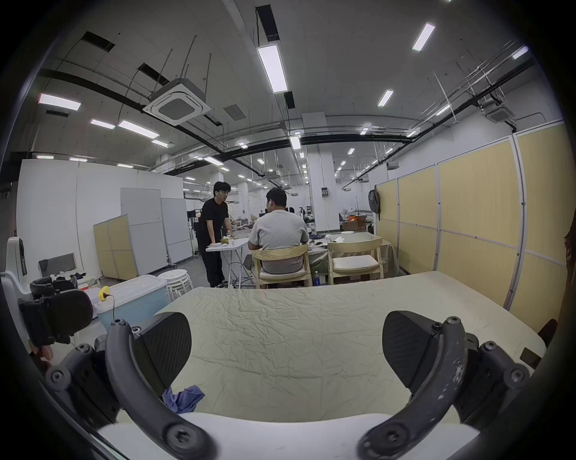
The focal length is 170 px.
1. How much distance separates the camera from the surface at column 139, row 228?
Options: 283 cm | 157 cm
283 cm
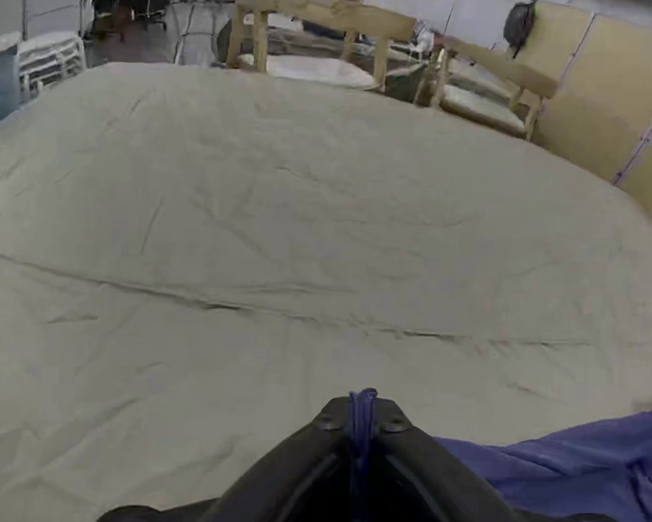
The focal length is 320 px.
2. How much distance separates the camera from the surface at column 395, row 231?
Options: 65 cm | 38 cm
38 cm
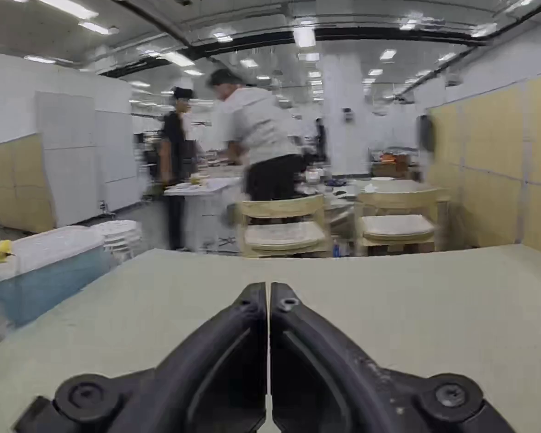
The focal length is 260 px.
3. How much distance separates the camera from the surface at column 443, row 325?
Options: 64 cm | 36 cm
64 cm
